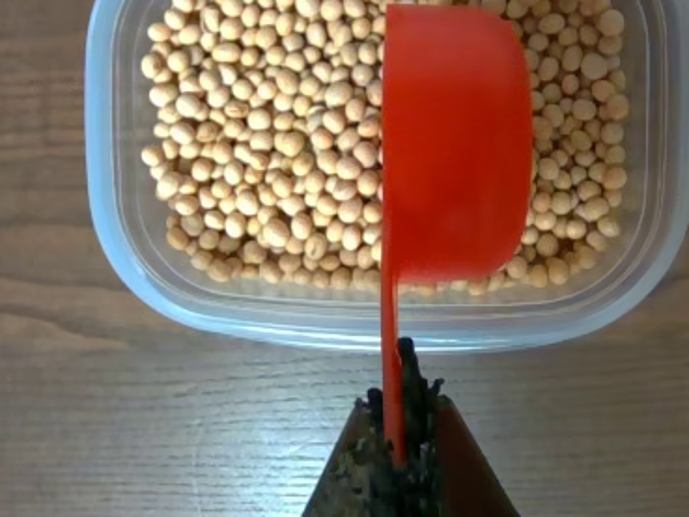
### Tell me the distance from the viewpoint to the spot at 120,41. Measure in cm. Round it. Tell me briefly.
The distance between the lens and the spot at 120,41 is 17 cm.

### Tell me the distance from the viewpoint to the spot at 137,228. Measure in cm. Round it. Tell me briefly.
The distance between the lens and the spot at 137,228 is 18 cm.

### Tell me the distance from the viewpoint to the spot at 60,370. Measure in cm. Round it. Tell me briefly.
The distance between the lens and the spot at 60,370 is 26 cm.

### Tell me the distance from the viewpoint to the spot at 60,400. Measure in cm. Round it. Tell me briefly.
The distance between the lens and the spot at 60,400 is 26 cm.

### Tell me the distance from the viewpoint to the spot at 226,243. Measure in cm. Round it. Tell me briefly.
The distance between the lens and the spot at 226,243 is 19 cm.

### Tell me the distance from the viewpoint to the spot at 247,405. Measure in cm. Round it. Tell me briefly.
The distance between the lens and the spot at 247,405 is 25 cm.

